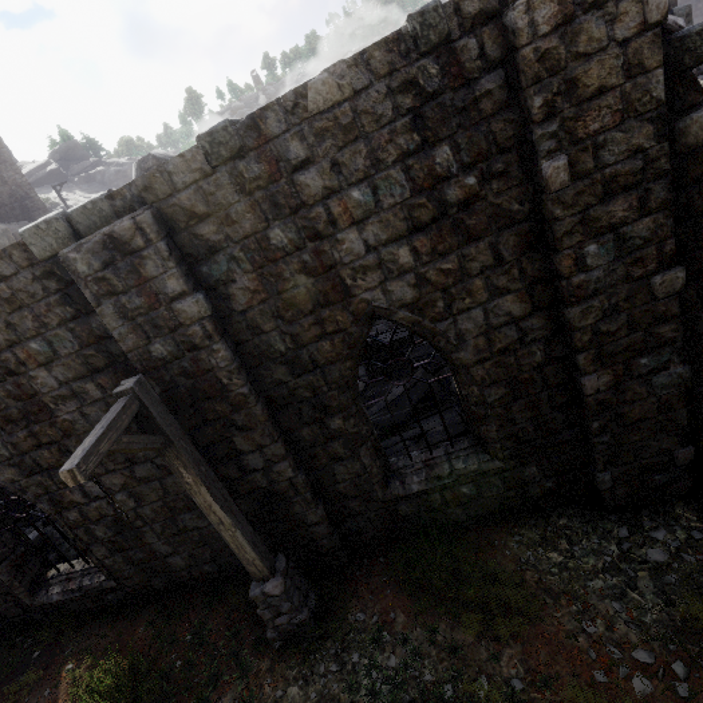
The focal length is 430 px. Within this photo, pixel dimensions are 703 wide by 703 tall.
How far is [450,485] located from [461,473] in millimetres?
298

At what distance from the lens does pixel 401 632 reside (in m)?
6.39

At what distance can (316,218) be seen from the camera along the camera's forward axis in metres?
5.16

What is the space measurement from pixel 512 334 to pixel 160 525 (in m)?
6.70

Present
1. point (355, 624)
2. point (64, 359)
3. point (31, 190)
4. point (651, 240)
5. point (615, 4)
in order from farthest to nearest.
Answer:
1. point (31, 190)
2. point (355, 624)
3. point (64, 359)
4. point (651, 240)
5. point (615, 4)

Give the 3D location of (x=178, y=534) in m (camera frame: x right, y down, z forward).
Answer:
(-3.11, 3.27, 7.69)

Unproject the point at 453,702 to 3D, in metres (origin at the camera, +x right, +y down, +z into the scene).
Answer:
(1.25, 4.33, 5.48)

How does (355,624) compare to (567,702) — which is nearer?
(567,702)

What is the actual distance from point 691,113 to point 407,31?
323 centimetres

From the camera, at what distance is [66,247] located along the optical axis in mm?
5195

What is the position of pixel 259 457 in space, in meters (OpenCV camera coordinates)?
(-1.41, 1.59, 6.51)

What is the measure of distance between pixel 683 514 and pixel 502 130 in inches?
243

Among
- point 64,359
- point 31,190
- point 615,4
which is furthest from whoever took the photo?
point 31,190

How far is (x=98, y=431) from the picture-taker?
14.2 ft

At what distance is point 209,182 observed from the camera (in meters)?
4.94

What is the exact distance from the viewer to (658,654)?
5.28 metres

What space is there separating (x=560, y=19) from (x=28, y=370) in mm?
7860

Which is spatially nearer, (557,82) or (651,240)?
(557,82)

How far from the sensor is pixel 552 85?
428 centimetres

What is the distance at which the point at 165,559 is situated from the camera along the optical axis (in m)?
7.95

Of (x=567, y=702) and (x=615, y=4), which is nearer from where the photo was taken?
(x=615, y=4)

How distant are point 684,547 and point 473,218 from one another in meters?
5.49

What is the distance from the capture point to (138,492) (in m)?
7.22
